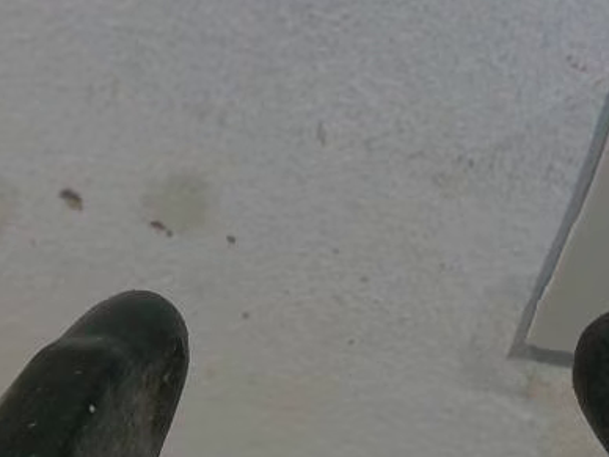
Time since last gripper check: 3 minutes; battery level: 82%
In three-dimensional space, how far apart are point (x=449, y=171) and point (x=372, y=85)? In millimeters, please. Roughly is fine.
Around 42 mm.
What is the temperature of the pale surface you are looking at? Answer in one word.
Unknown
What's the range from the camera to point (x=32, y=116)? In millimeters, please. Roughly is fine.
About 239 mm from the camera.
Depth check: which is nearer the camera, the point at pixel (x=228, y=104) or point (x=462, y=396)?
Closer: the point at pixel (x=228, y=104)
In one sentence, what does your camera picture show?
It shows two dark gripper fingertips in front of a pale, speckled surface, with the corner of a grey-edged light panel on the right.
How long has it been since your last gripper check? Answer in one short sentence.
It has been 3 minutes since my last gripper check.
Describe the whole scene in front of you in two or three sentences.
A pale, greyish-white surface fills most of the view, with several small dark specks and a few faint stains on it. Two dark, rounded gripper fingertips reach in from the lower left and the right edge. On the right there is also part of a flat, light-coloured panel with a grey border.
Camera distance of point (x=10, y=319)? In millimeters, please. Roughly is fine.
Roughly 273 mm from the viewpoint.
